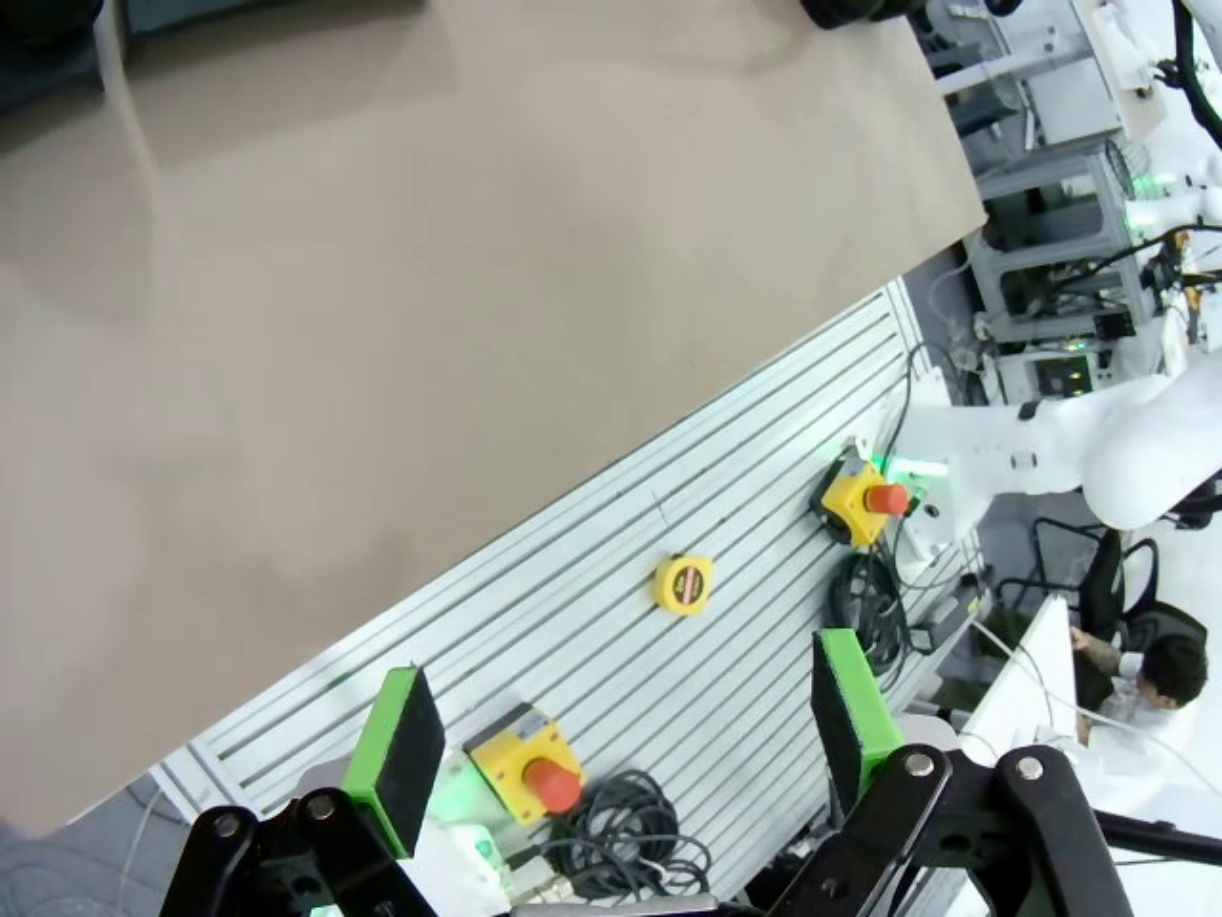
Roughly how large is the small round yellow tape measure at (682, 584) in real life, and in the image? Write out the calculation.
True span ≈ 5.8 cm
Edges: (682, 556), (682, 614)
Apparent span = 614 - 556 = 58 px
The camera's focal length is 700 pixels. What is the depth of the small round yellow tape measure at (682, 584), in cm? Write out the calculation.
Distance = focal length · true span / apparent span = 700 · 5.8 / 58 = 70.0 cm
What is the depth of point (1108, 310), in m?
2.081
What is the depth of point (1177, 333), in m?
1.885
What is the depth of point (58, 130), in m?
0.284
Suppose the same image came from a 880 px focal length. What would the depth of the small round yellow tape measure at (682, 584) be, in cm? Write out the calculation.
Distance = focal length · true span / apparent span = 880 · 5.8 / 58 = 88.0 cm
